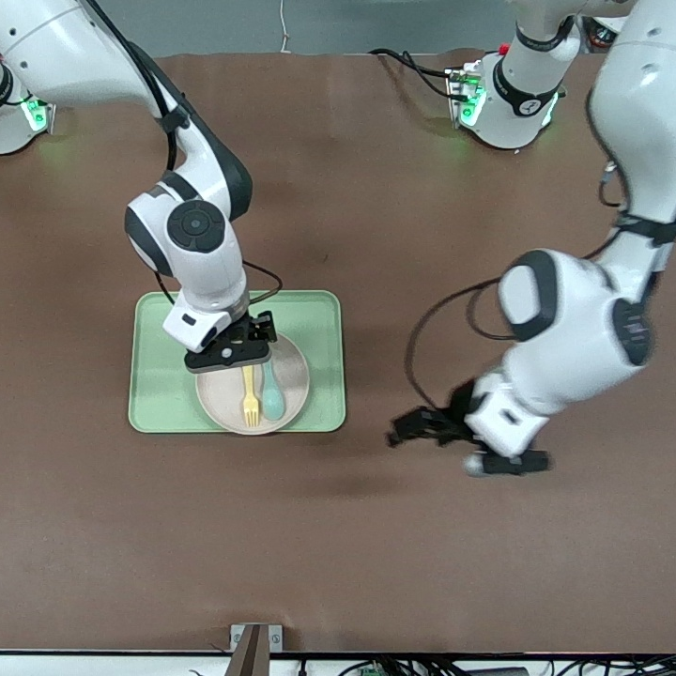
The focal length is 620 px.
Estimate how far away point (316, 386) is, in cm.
110.8
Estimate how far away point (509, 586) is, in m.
0.99
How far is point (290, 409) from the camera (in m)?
1.08
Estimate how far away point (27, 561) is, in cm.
101.6
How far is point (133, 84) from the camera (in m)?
0.74
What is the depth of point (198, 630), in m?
0.97
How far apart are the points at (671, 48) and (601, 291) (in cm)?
23.5
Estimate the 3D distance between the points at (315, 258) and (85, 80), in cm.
60.8
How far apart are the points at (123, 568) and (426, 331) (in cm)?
67.6
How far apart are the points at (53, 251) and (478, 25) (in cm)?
212.2
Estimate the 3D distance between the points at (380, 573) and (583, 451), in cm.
41.1
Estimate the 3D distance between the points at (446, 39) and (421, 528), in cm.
215.7
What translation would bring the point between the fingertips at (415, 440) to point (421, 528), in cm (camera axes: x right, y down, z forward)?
4.4, 16.6, 13.1
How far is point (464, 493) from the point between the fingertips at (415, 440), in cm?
22.4
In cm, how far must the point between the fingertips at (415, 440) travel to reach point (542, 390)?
24.8
